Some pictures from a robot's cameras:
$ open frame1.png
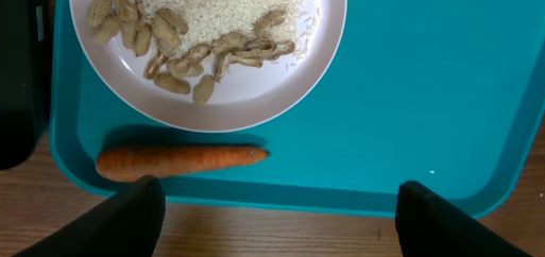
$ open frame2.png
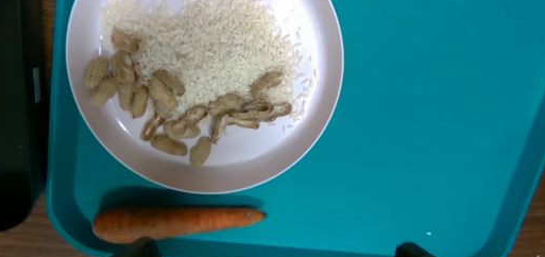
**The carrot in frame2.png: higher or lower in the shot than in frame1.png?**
lower

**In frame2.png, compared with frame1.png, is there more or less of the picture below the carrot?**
less

